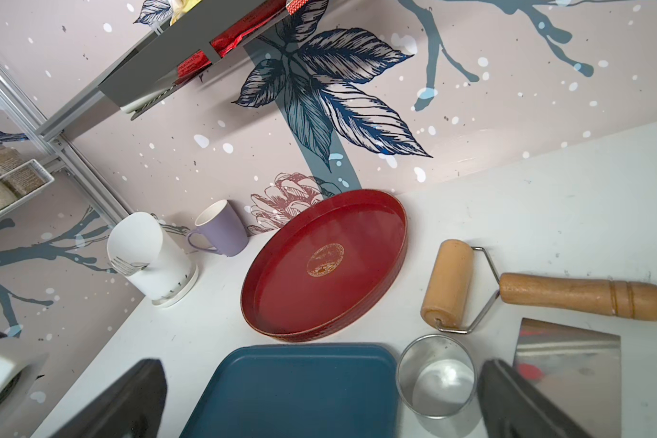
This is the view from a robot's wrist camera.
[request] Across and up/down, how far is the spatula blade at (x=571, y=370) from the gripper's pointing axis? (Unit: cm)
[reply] 20.3 centimeters to the right and 15.3 centimeters down
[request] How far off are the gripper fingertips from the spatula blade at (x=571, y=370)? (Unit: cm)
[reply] 27.9 centimeters
